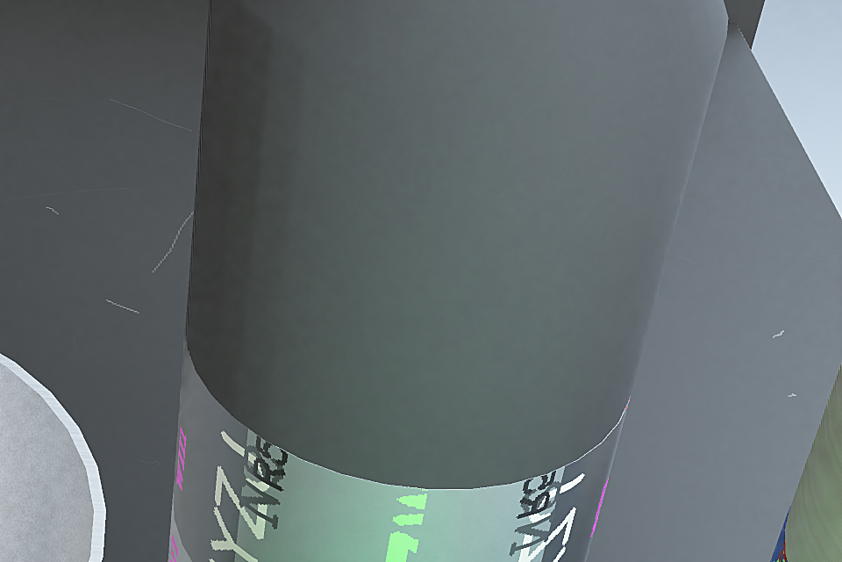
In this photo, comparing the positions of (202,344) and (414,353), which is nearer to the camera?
(414,353)

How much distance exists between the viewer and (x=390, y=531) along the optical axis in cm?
29.0

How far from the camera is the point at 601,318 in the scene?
0.276 meters

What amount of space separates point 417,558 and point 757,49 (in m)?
2.152

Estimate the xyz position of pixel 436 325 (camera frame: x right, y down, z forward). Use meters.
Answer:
(0.002, 0.007, 0.265)

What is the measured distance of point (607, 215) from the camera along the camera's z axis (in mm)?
261

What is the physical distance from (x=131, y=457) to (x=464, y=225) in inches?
11.16

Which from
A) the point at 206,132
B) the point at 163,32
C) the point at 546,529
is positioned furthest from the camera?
the point at 163,32

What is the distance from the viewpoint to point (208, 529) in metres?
0.313

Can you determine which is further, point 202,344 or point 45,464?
point 45,464

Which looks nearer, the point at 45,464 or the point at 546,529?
the point at 546,529

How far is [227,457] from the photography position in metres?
0.299

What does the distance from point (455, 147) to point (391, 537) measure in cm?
8.0

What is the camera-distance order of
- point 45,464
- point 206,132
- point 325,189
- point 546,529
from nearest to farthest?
1. point 325,189
2. point 206,132
3. point 546,529
4. point 45,464

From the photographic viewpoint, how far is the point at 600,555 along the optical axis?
50.5 centimetres

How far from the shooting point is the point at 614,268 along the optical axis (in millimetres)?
271

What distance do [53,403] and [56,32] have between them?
341 mm

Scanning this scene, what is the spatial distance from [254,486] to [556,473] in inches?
2.15

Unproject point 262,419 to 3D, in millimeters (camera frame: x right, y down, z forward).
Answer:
(-28, 24, 287)

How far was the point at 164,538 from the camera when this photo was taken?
484 millimetres

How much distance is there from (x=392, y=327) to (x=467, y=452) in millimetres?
29

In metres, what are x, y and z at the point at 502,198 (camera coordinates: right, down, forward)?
(0.013, -0.013, 0.251)

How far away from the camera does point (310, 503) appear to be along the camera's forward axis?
11.43 inches
